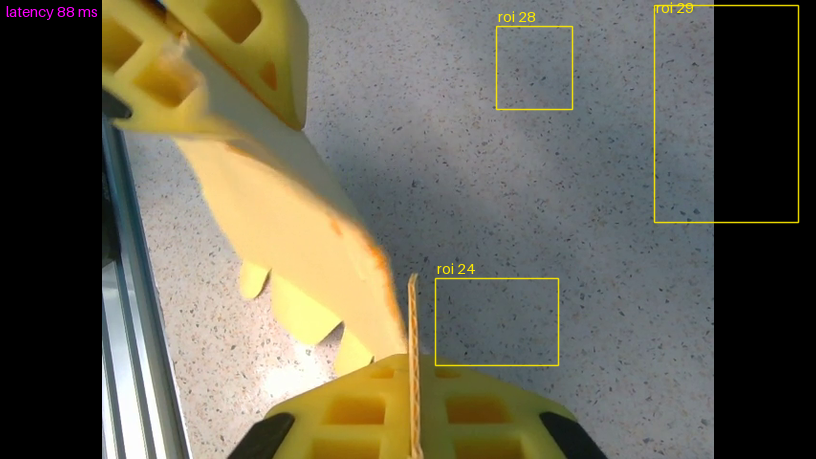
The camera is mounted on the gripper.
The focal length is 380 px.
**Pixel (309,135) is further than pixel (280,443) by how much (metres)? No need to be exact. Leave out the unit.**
0.34

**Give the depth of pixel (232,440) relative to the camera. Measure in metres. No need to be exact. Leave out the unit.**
0.31

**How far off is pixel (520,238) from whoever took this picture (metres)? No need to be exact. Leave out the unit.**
0.30

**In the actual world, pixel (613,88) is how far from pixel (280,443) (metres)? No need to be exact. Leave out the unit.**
0.37

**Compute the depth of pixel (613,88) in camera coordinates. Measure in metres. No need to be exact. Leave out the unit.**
0.32

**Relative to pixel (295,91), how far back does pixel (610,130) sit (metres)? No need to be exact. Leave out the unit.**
0.21

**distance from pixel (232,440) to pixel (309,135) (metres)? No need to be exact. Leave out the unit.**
0.29

